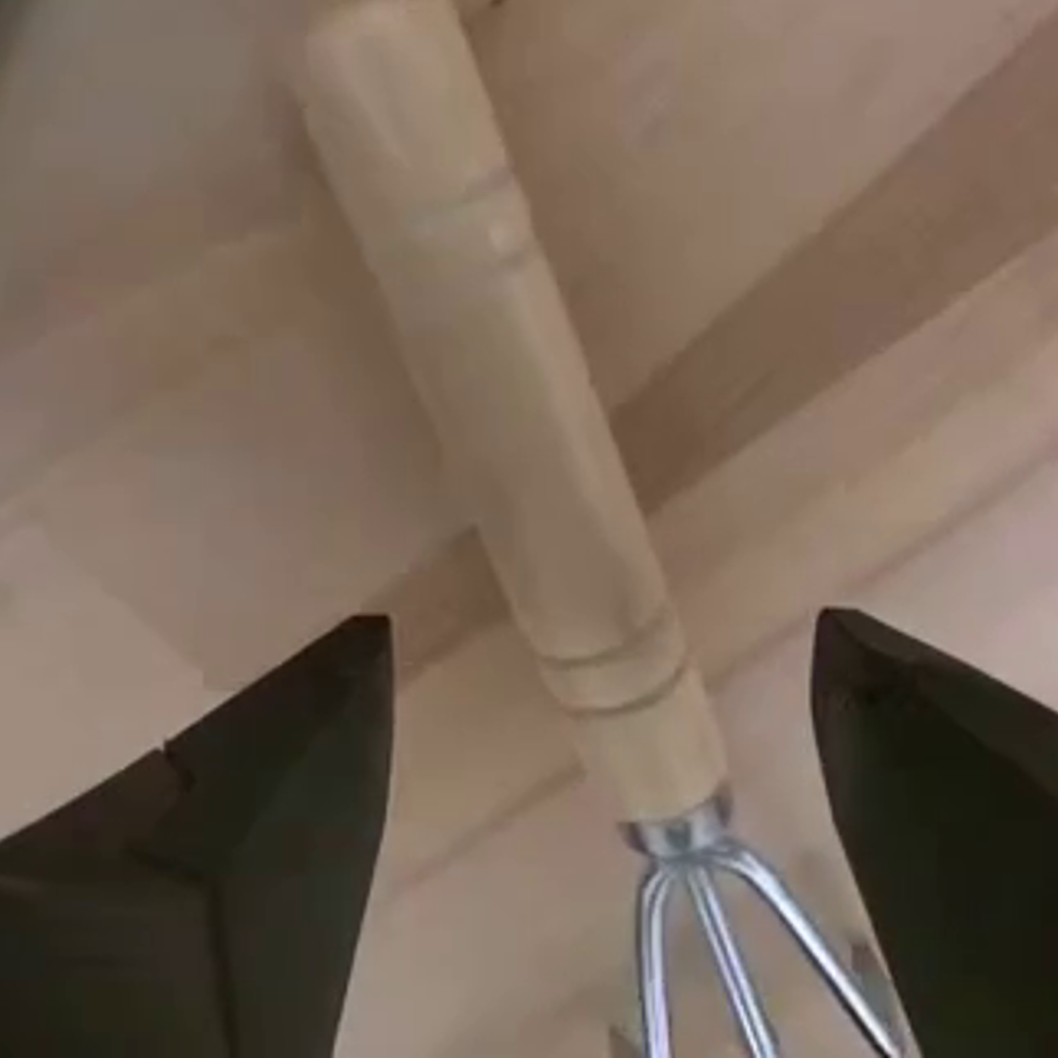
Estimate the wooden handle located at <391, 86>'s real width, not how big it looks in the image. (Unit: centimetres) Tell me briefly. Somewhere near 1.7 centimetres.
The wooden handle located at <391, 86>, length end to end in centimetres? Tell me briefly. close to 9.2 centimetres
